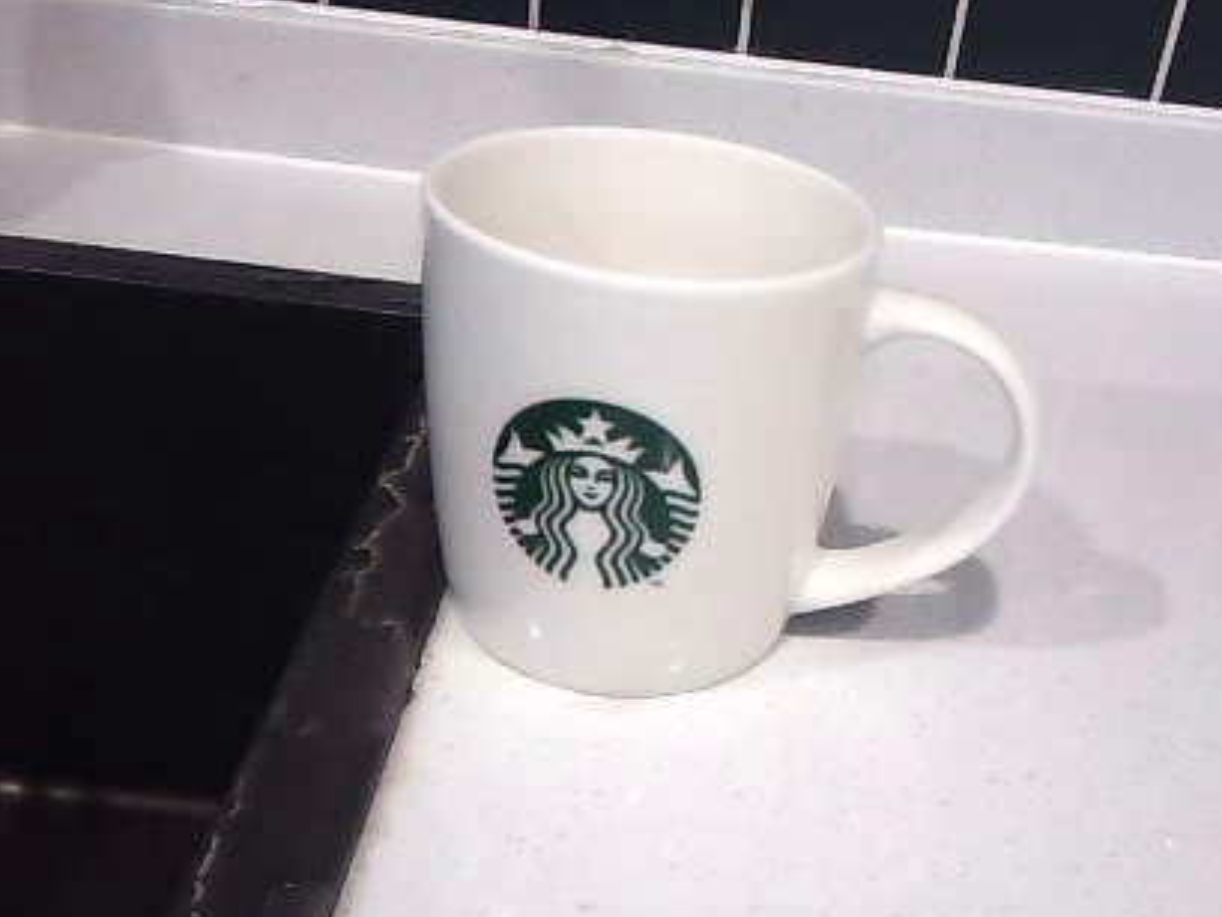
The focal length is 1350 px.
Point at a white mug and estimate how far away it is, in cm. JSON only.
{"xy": [652, 303], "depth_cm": 22.5}
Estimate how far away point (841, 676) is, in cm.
28.9
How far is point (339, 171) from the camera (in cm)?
51.7
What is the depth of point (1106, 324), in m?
0.47
